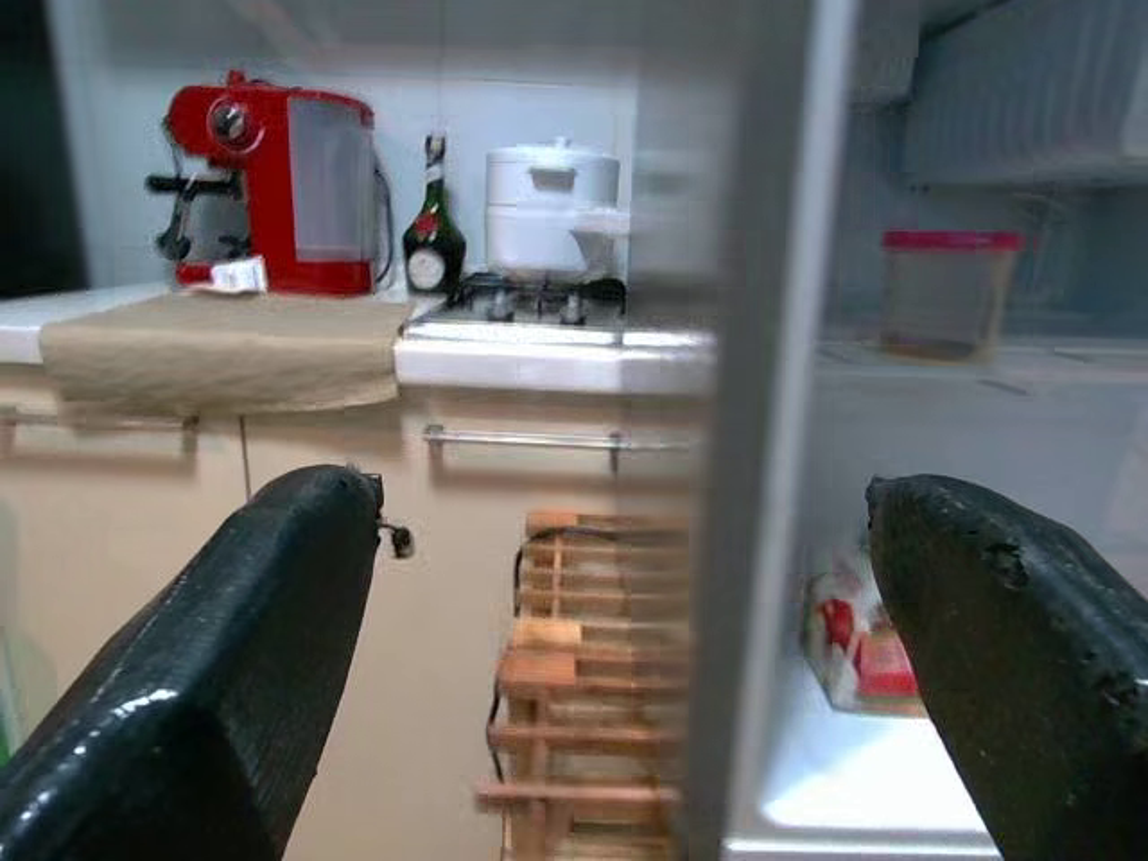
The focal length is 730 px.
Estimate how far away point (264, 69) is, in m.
1.076
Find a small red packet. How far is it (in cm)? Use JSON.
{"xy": [854, 643], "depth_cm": 37.5}
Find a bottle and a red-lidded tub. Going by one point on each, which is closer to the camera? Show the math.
Bottle: pixel (429, 232), depth ≈ 105.0 cm
Red-lidded tub: pixel (944, 286), depth ≈ 36.1 cm
Depths: 36.1 < 105.0
Closer to the camera: red-lidded tub
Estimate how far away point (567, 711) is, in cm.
44.4
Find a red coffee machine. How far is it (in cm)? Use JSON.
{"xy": [271, 182], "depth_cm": 93.9}
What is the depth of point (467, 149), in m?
1.109
